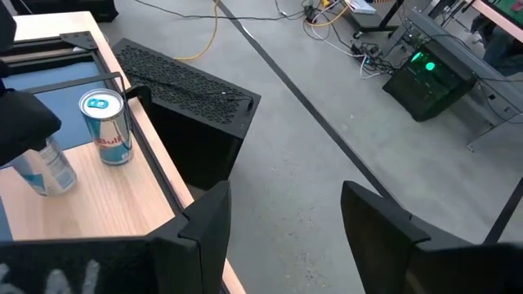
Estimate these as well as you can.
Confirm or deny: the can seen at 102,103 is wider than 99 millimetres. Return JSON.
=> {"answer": false}
